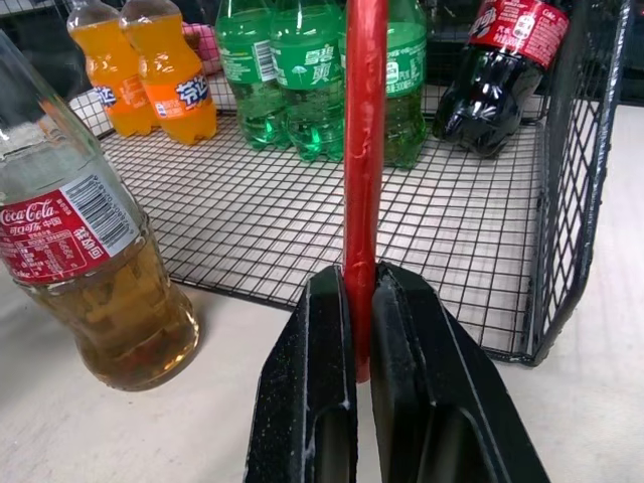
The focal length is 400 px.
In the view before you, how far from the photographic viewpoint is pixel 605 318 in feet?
0.60

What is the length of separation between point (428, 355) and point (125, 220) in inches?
5.58

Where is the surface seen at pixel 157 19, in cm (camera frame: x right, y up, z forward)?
(-14.2, 19.4, 34.7)

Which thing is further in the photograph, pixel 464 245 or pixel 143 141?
pixel 143 141

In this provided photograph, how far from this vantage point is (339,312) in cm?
7.3

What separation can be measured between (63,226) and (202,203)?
0.557 ft

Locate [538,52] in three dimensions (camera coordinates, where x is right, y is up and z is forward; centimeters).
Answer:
(14.7, 12.5, 26.2)

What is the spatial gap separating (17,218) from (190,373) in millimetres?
104

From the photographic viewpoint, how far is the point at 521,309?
0.19 m

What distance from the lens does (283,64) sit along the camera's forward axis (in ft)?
0.94

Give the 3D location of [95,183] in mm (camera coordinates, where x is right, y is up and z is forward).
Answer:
(-85, 22, 151)

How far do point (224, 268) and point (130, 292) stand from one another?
79 millimetres

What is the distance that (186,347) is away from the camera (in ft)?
0.65

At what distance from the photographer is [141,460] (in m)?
0.17

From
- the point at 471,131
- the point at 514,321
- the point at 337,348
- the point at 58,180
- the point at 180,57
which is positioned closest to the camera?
the point at 337,348

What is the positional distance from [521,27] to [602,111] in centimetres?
19.7

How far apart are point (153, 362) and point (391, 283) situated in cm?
14.9

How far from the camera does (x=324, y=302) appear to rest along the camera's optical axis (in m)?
0.08

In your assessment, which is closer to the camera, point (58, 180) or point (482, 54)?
point (58, 180)

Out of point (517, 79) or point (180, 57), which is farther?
point (180, 57)

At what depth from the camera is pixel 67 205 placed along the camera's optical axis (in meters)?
0.14

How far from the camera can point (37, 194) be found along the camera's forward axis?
0.453 ft

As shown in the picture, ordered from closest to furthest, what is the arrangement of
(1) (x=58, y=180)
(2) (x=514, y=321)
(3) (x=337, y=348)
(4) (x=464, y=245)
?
(3) (x=337, y=348) → (1) (x=58, y=180) → (2) (x=514, y=321) → (4) (x=464, y=245)
